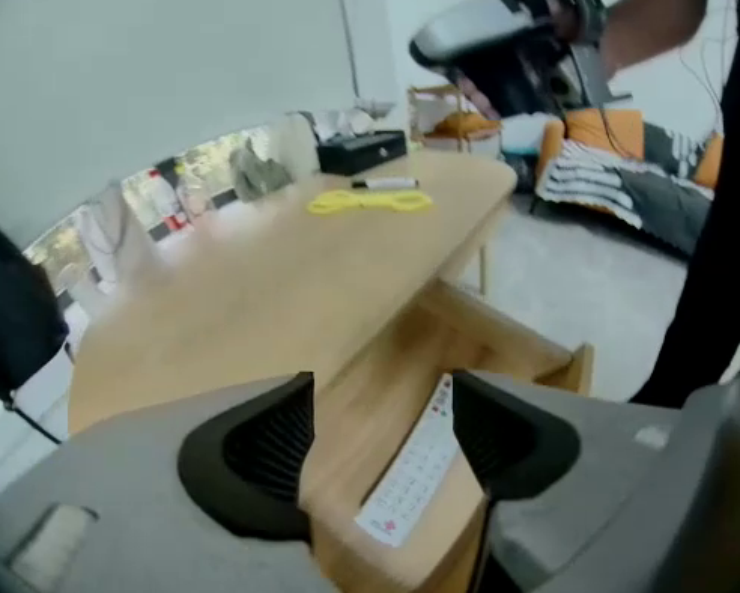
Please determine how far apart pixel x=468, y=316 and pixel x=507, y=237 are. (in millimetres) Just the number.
1008

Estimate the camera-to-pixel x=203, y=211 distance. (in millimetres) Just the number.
543

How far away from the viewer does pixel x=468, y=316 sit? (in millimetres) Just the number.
284

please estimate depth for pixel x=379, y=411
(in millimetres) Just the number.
258

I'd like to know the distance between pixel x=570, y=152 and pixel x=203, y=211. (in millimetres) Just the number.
1612

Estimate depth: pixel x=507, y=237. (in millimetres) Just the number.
1034

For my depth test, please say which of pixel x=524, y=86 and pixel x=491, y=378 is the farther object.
pixel x=524, y=86

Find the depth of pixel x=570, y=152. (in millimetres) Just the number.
771

